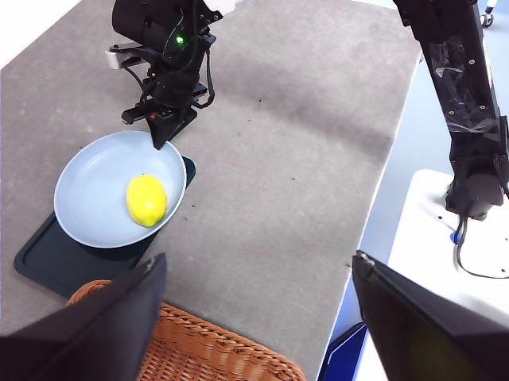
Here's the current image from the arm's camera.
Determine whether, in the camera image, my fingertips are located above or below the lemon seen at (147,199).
below
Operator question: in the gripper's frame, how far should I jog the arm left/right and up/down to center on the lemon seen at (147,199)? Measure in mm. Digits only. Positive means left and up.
+159, -117
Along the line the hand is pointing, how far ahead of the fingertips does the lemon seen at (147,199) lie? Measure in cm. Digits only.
35.7
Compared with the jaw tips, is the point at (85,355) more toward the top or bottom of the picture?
bottom
